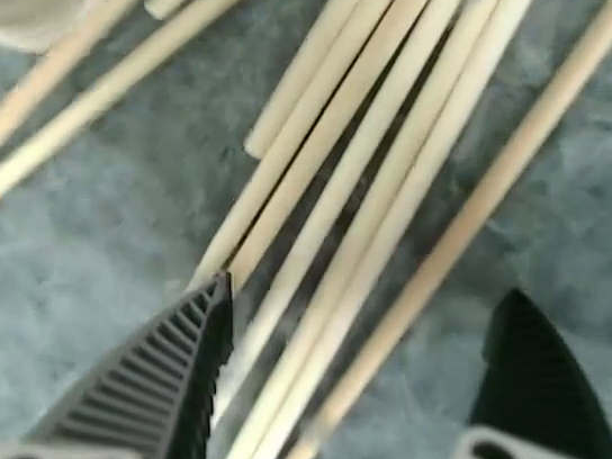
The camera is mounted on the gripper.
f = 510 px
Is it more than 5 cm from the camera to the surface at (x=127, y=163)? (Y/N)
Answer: Y
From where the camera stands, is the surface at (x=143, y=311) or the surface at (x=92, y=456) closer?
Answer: surface at (x=92, y=456)
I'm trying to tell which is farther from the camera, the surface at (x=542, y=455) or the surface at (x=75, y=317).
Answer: surface at (x=75, y=317)
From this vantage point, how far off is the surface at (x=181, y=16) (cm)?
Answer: 11.2
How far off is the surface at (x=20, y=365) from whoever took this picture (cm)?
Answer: 14.5
